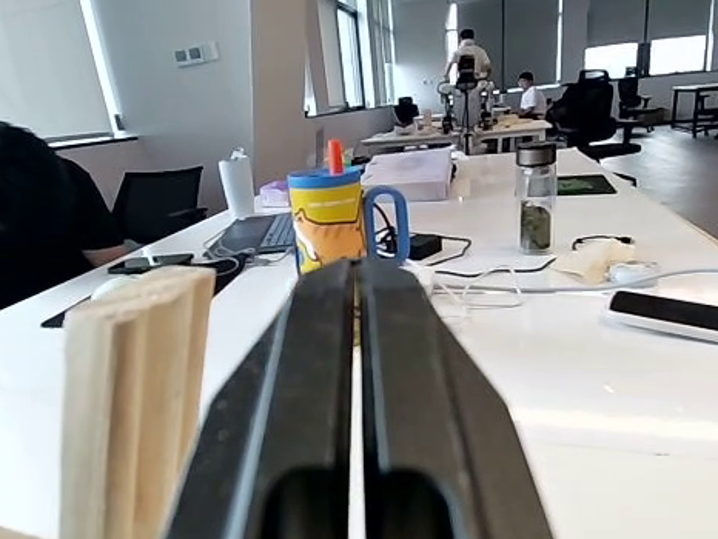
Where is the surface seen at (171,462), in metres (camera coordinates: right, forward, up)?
(-0.051, 0.127, -0.052)

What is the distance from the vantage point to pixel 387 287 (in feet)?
0.265

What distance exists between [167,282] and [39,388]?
1.721 feet

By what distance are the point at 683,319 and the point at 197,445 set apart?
23.04 inches

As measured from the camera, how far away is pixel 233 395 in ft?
0.213

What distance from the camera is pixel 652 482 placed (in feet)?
1.087

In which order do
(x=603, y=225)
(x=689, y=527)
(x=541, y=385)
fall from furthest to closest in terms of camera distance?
(x=603, y=225)
(x=541, y=385)
(x=689, y=527)

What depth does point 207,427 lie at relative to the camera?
0.204 feet

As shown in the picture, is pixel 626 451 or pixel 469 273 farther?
pixel 469 273

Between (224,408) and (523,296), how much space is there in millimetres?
629

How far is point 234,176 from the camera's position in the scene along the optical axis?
1.277m

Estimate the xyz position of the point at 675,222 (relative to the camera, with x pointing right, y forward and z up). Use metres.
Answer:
(0.591, 0.895, 0.089)

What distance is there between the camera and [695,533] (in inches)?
11.44

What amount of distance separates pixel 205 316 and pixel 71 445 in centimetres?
4.3

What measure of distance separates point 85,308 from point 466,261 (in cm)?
73.6

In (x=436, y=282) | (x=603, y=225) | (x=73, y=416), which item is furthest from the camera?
(x=603, y=225)

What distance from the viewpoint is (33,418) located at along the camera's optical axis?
0.469 meters

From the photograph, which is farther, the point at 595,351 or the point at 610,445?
the point at 595,351

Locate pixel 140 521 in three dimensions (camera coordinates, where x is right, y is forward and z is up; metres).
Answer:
(-0.057, 0.123, -0.066)

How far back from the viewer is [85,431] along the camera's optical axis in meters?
0.111

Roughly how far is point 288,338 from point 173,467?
8.4 centimetres

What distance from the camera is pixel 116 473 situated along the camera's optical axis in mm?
114

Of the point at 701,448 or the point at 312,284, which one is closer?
the point at 312,284
